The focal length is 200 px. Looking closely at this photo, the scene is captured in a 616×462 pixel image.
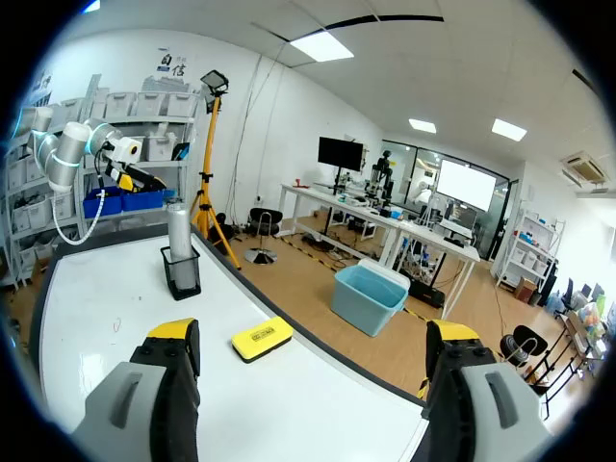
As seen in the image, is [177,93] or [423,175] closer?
[177,93]

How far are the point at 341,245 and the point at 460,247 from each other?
1.443 meters

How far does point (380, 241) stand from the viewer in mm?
3694

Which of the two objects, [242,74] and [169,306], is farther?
[242,74]

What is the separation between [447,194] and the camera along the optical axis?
1.692 meters

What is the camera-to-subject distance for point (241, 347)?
27.7cm

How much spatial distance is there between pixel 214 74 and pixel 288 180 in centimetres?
239.5

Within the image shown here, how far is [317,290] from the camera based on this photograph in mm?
1843

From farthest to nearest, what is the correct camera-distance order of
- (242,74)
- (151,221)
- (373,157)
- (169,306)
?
1. (373,157)
2. (242,74)
3. (151,221)
4. (169,306)

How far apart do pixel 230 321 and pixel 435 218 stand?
2.982 metres

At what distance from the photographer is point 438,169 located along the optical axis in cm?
463.8

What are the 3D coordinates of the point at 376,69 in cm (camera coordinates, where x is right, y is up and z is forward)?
(88.1, 228.6, 200.2)

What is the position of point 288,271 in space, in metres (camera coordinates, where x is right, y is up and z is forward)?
(-0.253, -0.373, 2.046)

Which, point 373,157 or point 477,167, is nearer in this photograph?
point 477,167

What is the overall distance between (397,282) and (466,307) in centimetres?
126.4

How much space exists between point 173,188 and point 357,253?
237.6 cm

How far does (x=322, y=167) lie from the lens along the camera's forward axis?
154.90 inches

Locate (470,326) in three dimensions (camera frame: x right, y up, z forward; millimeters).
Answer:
(1670, -970, 1509)

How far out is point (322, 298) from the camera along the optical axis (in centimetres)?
173.4

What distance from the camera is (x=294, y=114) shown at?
2.901 meters

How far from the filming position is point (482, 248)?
4107 millimetres

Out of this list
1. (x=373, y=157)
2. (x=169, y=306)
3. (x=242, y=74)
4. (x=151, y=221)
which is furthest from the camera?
(x=373, y=157)

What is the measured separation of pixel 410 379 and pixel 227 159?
9.934 feet
